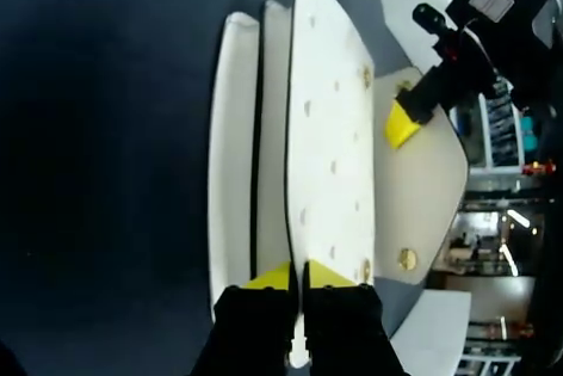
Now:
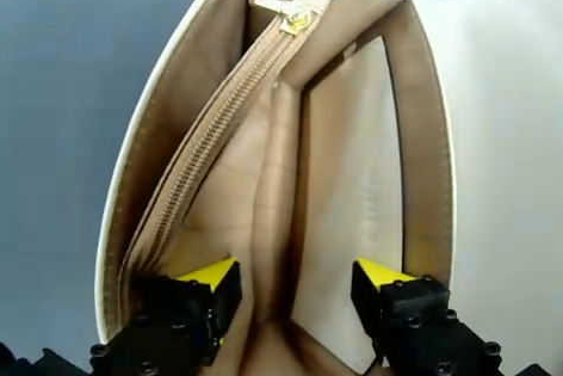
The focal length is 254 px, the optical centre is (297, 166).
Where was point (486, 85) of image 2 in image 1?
hidden
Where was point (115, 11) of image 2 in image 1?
out of view
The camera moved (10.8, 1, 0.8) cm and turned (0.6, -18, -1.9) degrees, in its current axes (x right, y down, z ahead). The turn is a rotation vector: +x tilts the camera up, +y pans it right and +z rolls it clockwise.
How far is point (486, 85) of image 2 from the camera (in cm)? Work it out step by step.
Match in image 1: hidden, so can't triangulate
Depth by eye ≈ 25.9 cm
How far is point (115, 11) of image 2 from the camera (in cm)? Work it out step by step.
Match in image 1: out of view, so can't triangulate
Depth by eye ≈ 12.0 cm
